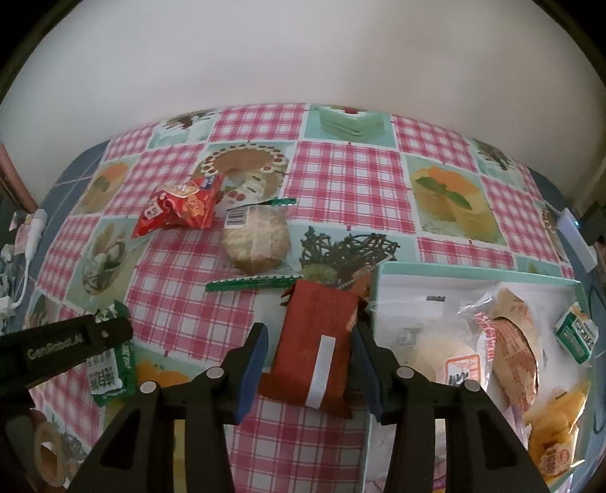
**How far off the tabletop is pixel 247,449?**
~0.000 meters

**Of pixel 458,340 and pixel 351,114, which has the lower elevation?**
pixel 351,114

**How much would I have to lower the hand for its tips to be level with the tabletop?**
~0.018 meters

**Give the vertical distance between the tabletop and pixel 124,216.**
~0.000 meters

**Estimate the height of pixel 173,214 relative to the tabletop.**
~0.030 meters

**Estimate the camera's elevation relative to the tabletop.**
~0.149 meters

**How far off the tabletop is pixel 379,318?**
~0.032 meters

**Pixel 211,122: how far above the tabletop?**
~0.018 meters

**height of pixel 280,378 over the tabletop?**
~0.026 meters

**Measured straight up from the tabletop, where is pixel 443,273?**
~0.024 meters

